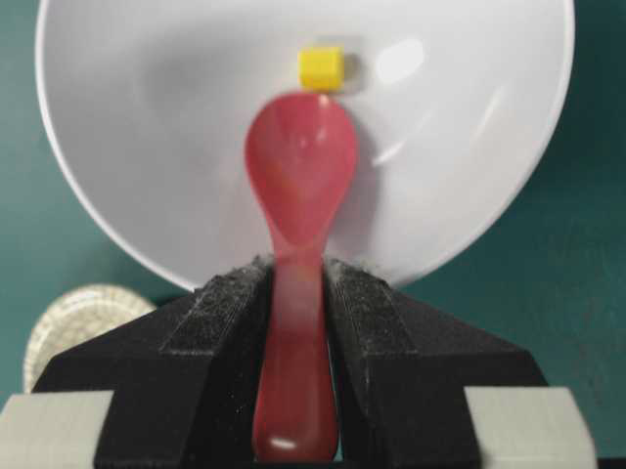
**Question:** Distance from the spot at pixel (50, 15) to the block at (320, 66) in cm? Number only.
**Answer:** 8.8

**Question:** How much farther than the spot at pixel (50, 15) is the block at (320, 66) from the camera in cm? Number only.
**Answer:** 3.0

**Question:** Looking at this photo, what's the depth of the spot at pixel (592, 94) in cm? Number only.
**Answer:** 22.9

